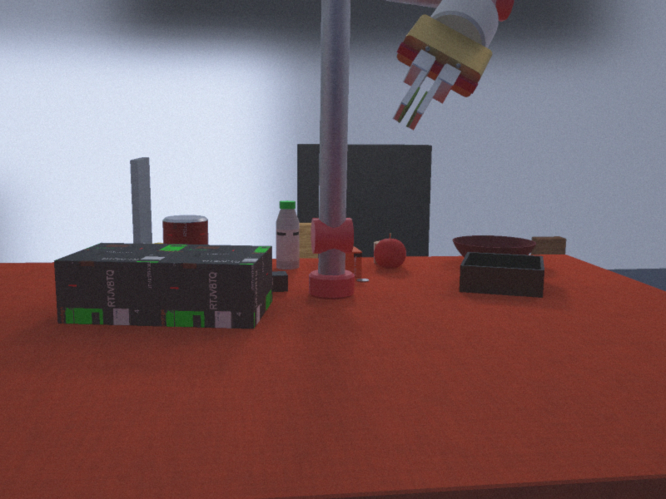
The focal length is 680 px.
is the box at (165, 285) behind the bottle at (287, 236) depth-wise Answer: no
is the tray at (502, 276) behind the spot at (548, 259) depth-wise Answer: no
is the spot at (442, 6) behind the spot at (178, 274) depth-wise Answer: no
